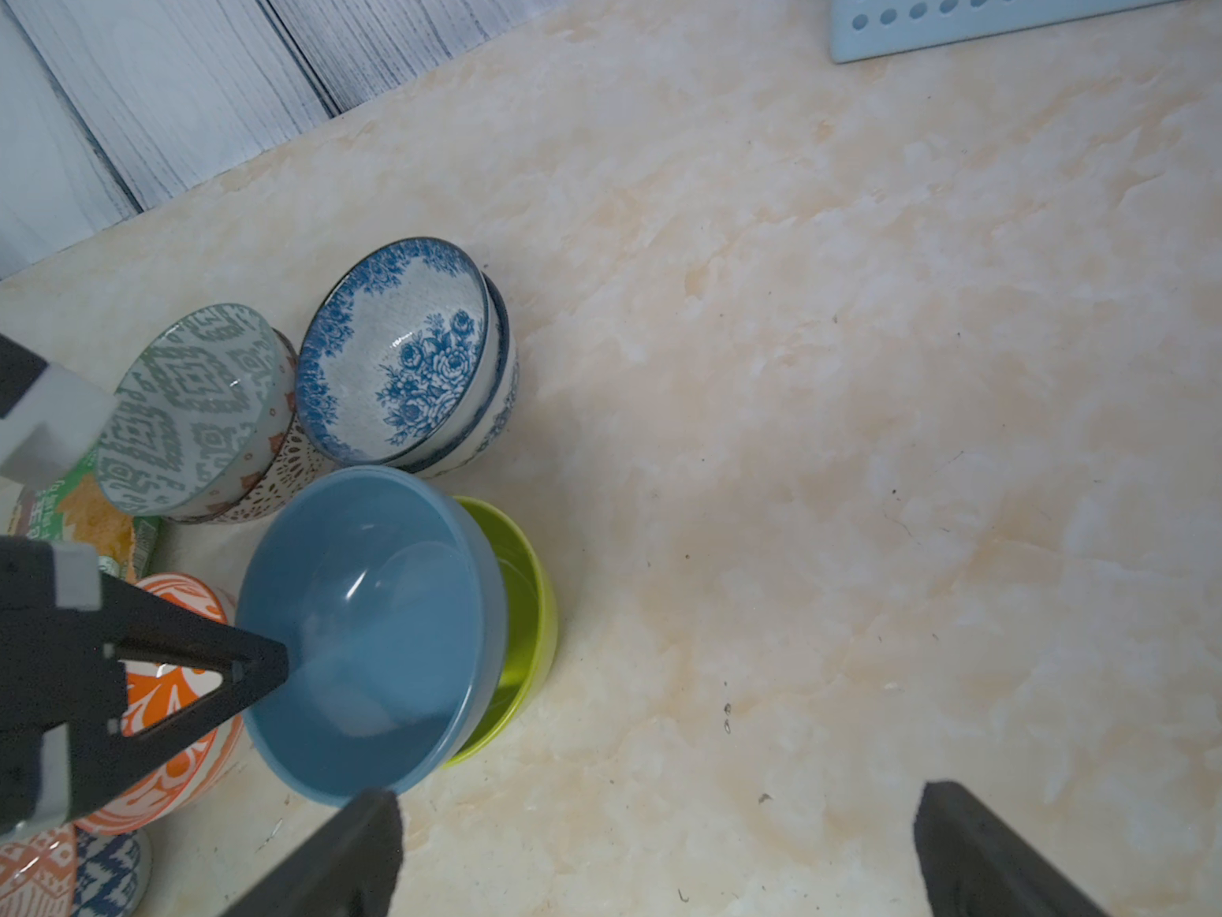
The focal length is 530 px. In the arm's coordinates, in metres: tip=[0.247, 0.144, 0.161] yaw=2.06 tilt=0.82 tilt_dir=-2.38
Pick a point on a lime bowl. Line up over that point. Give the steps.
Lime bowl: pixel (524, 630)
Spot straight below the gripper: (749, 715)
Offset right in the image ≈ -0.089 m
Offset up in the image ≈ 0.031 m
Image right, in the arm's axes = (cos(yaw), sin(yaw)) = (cos(2.06), sin(2.06)) = (-0.470, 0.883)
Image up, in the arm's axes = (-sin(yaw), cos(yaw)) = (-0.883, -0.470)
Move = offset right × image right + offset up × image up = -0.089 × (-0.470, 0.883) + 0.031 × (-0.883, -0.470) = (0.014, -0.093) m
Goal = tip + move = (0.247, 0.144) + (0.014, -0.093) = (0.261, 0.051) m
Distance to move = √(0.014² + (-0.093)²) = 0.094 m
Lined up already (within 0.02 m)? 0.094 ≥ 0.02, so no
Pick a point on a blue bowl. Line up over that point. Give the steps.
Blue bowl: pixel (366, 630)
Spot straight below the gripper: (749, 715)
Offset right in the image ≈ -0.160 m
Offset up in the image ≈ 0.032 m
Image right, in the arm's axes = (cos(yaw), sin(yaw)) = (cos(2.06), sin(2.06)) = (-0.470, 0.883)
Image up, in the arm's axes = (-sin(yaw), cos(yaw)) = (-0.883, -0.470)
Move = offset right × image right + offset up × image up = -0.160 × (-0.470, 0.883) + 0.032 × (-0.883, -0.470) = (0.047, -0.156) m
Goal = tip + move = (0.247, 0.144) + (0.047, -0.156) = (0.294, -0.012) m
Distance to move = √(0.047² + (-0.156)²) = 0.163 m
Lined up already (within 0.02 m)? 0.163 ≥ 0.02, so no
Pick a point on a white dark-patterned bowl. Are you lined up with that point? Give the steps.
White dark-patterned bowl: pixel (286, 475)
Spot straight below the gripper: (749, 715)
Offset right in the image ≈ -0.241 m
Offset up in the image ≈ 0.110 m
Image right, in the arm's axes = (cos(yaw), sin(yaw)) = (cos(2.06), sin(2.06)) = (-0.470, 0.883)
Image up, in the arm's axes = (-sin(yaw), cos(yaw)) = (-0.883, -0.470)
Move = offset right × image right + offset up × image up = -0.241 × (-0.470, 0.883) + 0.110 × (-0.883, -0.470) = (0.016, -0.265) m
Goal = tip + move = (0.247, 0.144) + (0.016, -0.265) = (0.263, -0.121) m
Distance to move = √(0.016² + (-0.265)²) = 0.265 m
Lined up (within 0.02 m)? 0.265 ≥ 0.02, so no
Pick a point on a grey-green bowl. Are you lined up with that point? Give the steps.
Grey-green bowl: pixel (188, 408)
Spot straight below the gripper: (749, 715)
Offset right in the image ≈ -0.311 m
Offset up in the image ≈ 0.151 m
Image right, in the arm's axes = (cos(yaw), sin(yaw)) = (cos(2.06), sin(2.06)) = (-0.470, 0.883)
Image up, in the arm's axes = (-sin(yaw), cos(yaw)) = (-0.883, -0.470)
Move = offset right × image right + offset up × image up = -0.311 × (-0.470, 0.883) + 0.151 × (-0.883, -0.470) = (0.013, -0.346) m
Goal = tip + move = (0.247, 0.144) + (0.013, -0.346) = (0.260, -0.202) m
Distance to move = √(0.013² + (-0.346)²) = 0.346 m
Lined up (within 0.02 m)? 0.346 ≥ 0.02, so no
